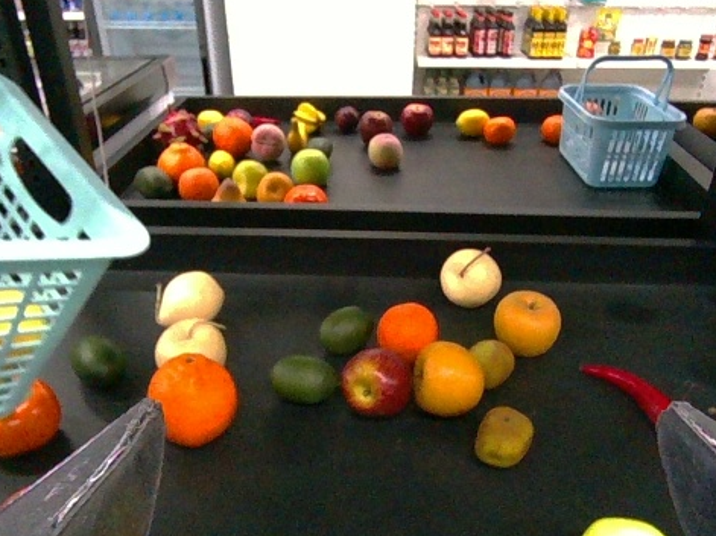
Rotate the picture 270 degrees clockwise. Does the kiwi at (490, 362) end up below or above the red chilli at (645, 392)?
Below
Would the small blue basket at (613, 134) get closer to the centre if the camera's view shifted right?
Yes
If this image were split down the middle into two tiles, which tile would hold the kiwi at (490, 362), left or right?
Right
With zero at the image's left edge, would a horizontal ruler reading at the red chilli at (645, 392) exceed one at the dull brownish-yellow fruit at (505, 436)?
Yes
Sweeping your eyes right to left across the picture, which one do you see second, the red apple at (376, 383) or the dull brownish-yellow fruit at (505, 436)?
The red apple
